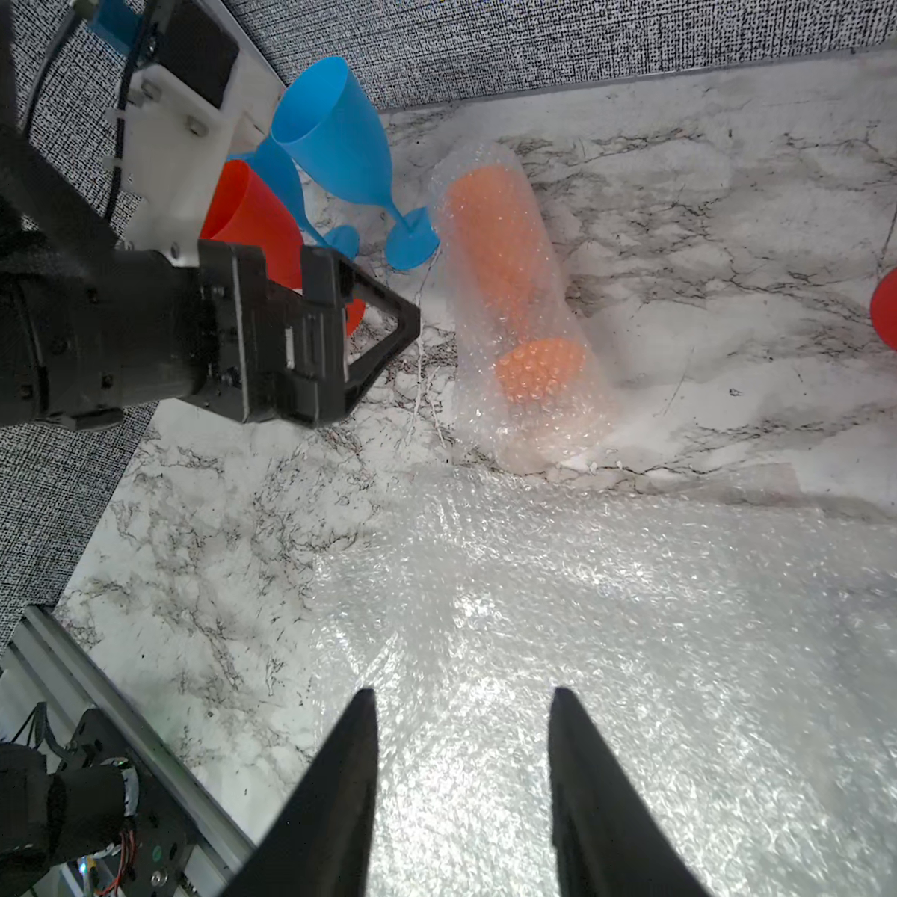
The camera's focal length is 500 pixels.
(1) how much do we shift the wrist sideways to center the fingers on the bubble wrap at x=703, y=614
(Unit: inches)
Solution: Right by 5.8 inches.
